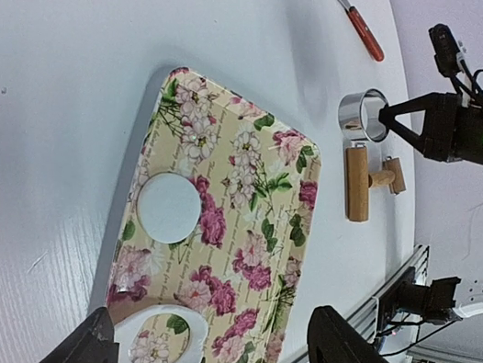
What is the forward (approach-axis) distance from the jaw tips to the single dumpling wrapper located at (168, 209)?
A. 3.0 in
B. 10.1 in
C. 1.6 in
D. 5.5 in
D
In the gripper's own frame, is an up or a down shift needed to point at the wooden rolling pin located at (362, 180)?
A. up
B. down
B
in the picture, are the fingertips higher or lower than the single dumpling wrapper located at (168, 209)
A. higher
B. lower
B
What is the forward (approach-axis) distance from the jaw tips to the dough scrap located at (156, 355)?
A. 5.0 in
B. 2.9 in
B
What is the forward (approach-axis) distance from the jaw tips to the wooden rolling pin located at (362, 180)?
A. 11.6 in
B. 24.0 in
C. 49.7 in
A
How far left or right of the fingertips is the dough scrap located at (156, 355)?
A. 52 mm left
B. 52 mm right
A
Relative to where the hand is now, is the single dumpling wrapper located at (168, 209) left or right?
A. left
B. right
A
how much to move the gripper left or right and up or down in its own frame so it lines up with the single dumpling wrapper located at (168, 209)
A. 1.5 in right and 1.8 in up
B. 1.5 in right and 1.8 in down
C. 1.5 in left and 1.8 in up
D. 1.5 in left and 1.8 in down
D
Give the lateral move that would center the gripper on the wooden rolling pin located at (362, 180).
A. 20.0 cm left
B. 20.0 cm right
B
